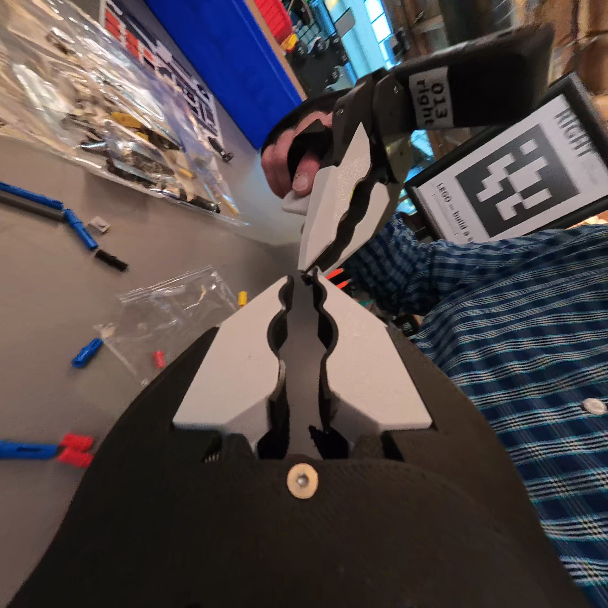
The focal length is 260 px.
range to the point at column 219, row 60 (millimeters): 392
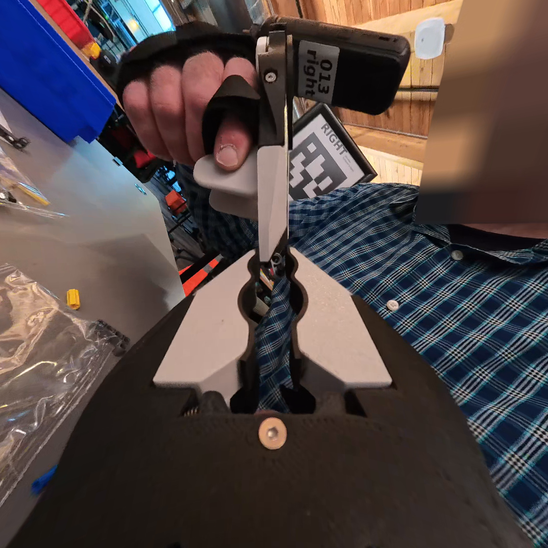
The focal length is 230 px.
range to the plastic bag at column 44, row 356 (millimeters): 137
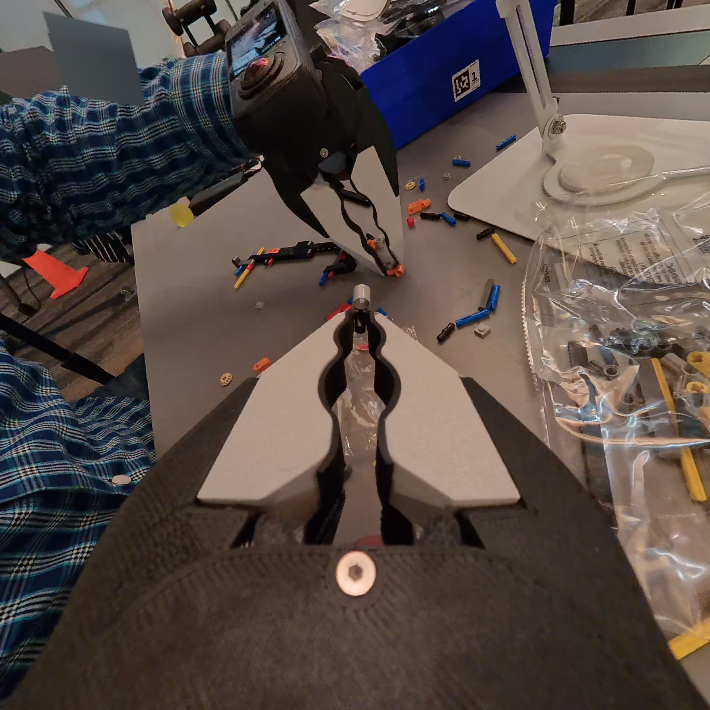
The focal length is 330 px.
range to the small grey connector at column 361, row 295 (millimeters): 138
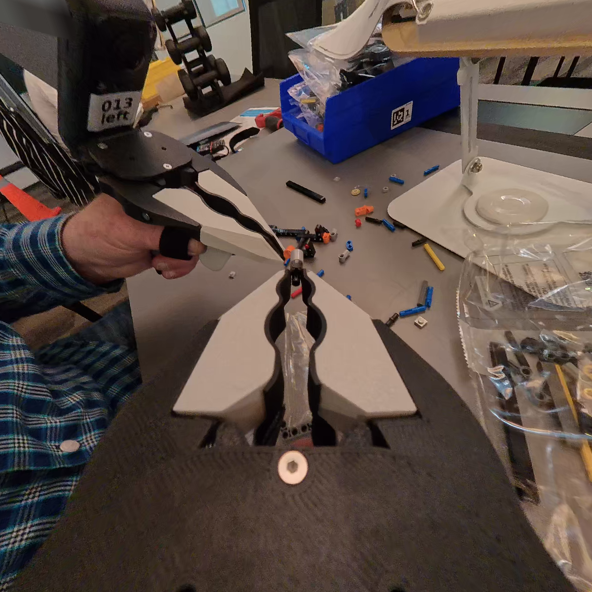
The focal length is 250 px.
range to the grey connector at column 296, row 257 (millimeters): 140
